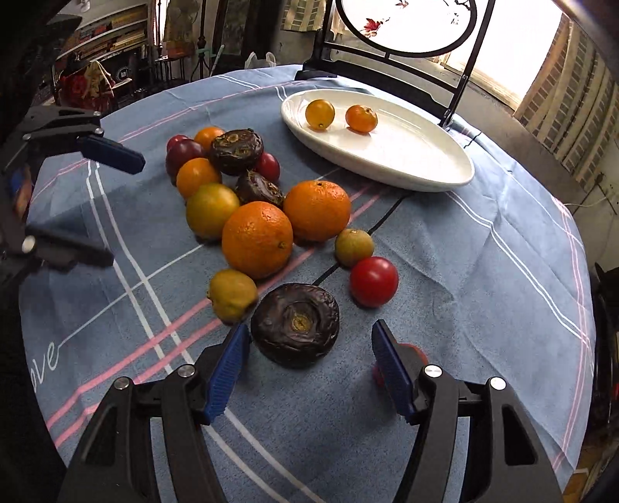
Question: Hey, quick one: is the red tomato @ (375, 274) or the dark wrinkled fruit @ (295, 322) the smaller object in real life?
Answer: red tomato

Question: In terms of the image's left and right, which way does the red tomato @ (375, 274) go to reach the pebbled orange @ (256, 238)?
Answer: left

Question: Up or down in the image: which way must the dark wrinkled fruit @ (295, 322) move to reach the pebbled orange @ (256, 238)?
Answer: up

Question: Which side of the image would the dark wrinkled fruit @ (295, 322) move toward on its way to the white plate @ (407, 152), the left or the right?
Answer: right

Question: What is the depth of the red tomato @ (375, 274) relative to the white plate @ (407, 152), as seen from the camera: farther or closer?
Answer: closer

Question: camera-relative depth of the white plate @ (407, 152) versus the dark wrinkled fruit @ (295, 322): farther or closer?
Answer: farther

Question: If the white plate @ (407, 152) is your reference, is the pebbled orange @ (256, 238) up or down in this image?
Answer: down

